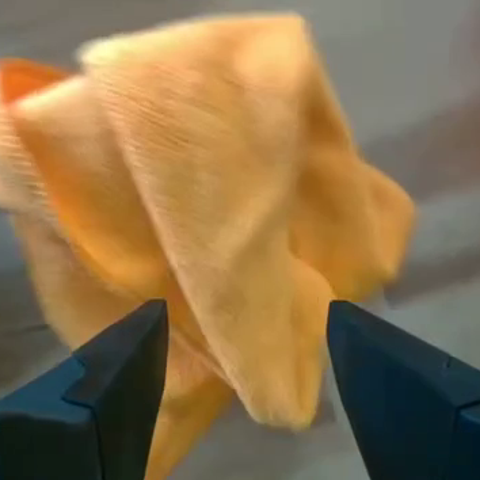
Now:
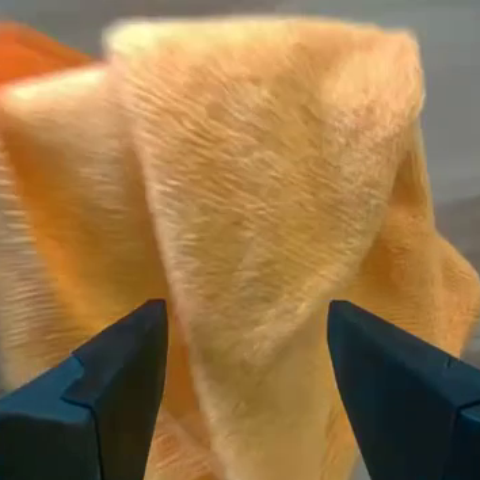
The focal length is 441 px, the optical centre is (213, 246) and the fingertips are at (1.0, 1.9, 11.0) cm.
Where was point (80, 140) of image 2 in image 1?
[74, 126]
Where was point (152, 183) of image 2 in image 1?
[129, 150]
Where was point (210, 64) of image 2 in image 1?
[155, 61]
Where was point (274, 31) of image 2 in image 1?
[196, 31]
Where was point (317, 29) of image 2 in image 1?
[227, 23]
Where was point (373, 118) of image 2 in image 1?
[280, 80]
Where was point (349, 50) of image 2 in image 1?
[253, 34]
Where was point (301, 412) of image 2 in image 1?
[269, 309]
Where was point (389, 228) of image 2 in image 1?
[319, 161]
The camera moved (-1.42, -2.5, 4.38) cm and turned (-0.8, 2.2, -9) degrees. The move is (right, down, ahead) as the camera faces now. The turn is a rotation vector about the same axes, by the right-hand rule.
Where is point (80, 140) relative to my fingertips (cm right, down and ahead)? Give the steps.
In image 1: (74, 126)
Lens distortion: small
Without the rotation = (74, 126) rotated by (0.8, -2.2, 9) degrees = (76, 96)
Parallax in y = 96 - 140 = -44 px
Pixels from centre = 96 - 246 = -150 px
Depth = (focal length * move down - pixels from centre * move ahead) / parallax = (441 * (-2.5) - (-150) * 4.38) / (-44) = (-1102.5 - (-657)) / (-44) = -445.5 / (-44) = 10.1 cm
Right of the camera = (x - centre x) * depth / focal length = (80 - 213) * 10.1 / 441 = -3.0 cm
Down from the camera = (y - centre y) * depth / focal length = (140 - 246) * 10.1 / 441 = -2.4 cm
Offset = (right, down, depth) - fingertips = (-3.0, -2.4, 10.1) - (1.0, 1.9, 11.0) = (-4.0, -4.3, -0.9) cm
Between the fingers? no
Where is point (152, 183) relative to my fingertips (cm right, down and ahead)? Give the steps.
In image 1: (129, 150)
Lens distortion: small
Without the rotation = (129, 150) rotated by (0.8, -2.2, 9) degrees = (128, 129)
Parallax in y = 129 - 183 = -54 px
Pixels from centre = 129 - 246 = -117 px
Depth = (focal length * move down - pixels from centre * move ahead) / parallax = (441 * (-2.5) - (-117) * 4.38) / (-54) = (-1102.5 - (-512.46)) / (-54) = -590.04 / (-54) = 10.9 cm
Right of the camera = (x - centre x) * depth / focal length = (152 - 213) * 10.9 / 441 = -1.5 cm
Down from the camera = (y - centre y) * depth / focal length = (183 - 246) * 10.9 / 441 = -1.6 cm
Offset = (right, down, depth) - fingertips = (-1.5, -1.6, 10.9) - (1.0, 1.9, 11.0) = (-2.5, -3.5, -0.1) cm
Between the fingers? no
